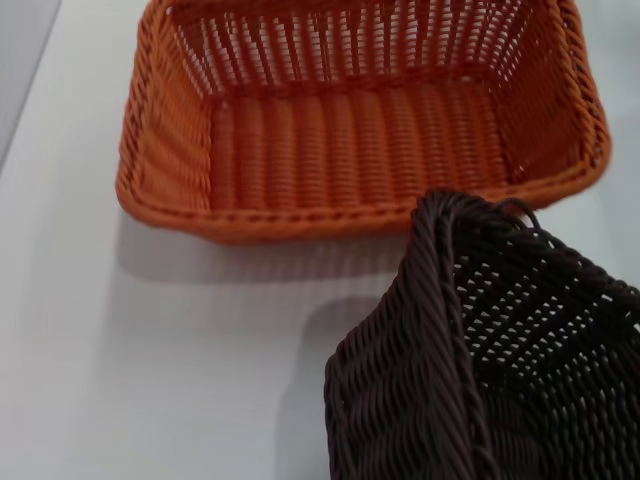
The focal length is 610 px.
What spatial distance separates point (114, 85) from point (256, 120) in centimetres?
15.6

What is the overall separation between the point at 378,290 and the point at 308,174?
4.87 inches

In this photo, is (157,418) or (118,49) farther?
(118,49)

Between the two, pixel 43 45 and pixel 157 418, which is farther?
pixel 43 45

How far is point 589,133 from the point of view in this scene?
1.348 ft

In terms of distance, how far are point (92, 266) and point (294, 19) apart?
0.891ft

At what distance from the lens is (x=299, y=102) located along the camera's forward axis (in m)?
0.564

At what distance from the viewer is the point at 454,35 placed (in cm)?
53.8

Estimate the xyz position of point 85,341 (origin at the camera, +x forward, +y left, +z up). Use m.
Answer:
(0.476, 0.177, -0.077)

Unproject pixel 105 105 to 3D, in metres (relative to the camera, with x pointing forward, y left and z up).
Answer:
(0.594, 0.201, 0.133)

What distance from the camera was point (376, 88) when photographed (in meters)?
0.567

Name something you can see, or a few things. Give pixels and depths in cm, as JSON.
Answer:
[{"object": "brown basket", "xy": [481, 360], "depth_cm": 41.4}, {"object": "orange basket", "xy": [360, 129], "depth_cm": 54.6}]

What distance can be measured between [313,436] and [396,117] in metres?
0.287

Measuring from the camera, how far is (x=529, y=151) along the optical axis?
487mm

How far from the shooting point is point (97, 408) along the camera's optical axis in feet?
1.473

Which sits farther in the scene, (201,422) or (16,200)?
(16,200)

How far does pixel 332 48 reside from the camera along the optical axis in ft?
1.804

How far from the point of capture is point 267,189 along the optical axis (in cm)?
52.2
